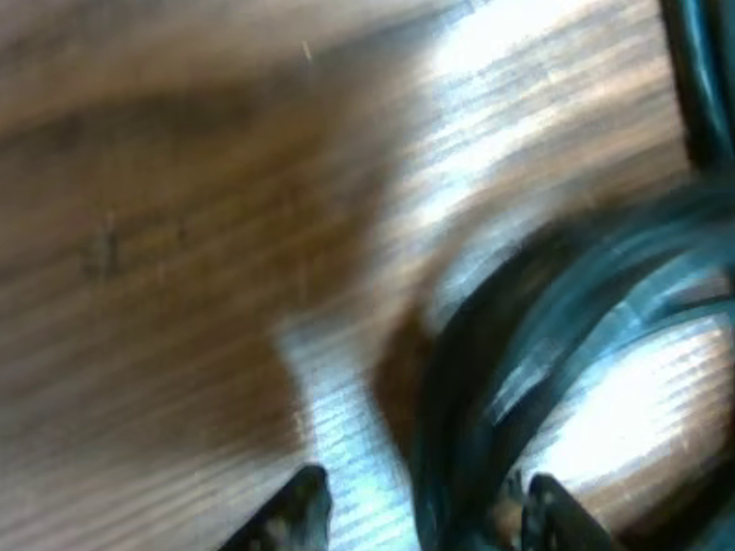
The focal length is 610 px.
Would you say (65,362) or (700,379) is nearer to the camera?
(65,362)

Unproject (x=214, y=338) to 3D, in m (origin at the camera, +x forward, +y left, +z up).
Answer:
(0.093, 0.022, -0.009)

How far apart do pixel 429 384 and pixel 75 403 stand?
0.177 ft

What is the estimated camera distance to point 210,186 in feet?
0.278

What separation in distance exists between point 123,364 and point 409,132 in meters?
0.054

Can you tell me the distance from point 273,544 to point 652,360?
7.6 centimetres

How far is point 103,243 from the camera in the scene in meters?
0.085

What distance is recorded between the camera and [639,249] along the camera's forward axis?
3.48 inches

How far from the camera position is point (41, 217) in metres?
0.083

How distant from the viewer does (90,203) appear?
8.3cm

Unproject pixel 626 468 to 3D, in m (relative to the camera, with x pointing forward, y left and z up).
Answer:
(0.117, -0.053, -0.039)

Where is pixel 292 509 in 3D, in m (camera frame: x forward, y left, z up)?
(0.077, 0.009, -0.030)

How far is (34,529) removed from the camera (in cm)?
10.0

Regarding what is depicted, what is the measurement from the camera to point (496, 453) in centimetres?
9.6

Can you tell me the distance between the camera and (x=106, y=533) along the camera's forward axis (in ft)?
0.336

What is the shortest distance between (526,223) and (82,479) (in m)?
0.080

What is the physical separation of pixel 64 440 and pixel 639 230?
93 mm

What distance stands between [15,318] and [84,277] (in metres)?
0.011

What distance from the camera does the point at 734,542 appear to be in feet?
0.387

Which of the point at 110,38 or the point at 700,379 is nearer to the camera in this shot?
the point at 110,38

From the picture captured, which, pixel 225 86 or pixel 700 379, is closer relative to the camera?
pixel 225 86
